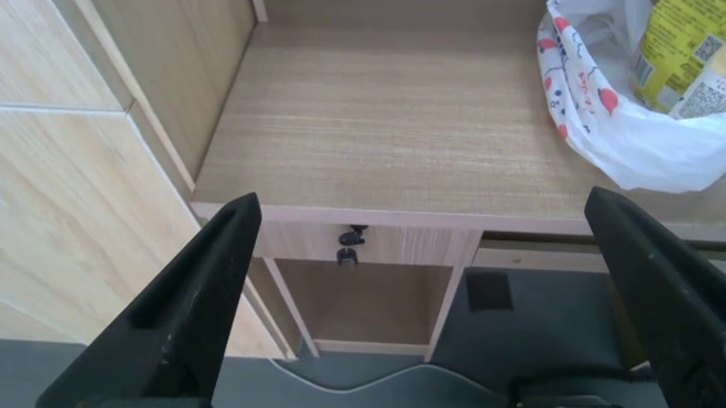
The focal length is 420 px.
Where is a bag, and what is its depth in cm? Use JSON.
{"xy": [658, 152], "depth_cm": 36.6}
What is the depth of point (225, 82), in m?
0.493
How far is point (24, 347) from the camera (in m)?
1.032
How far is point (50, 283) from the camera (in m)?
0.649
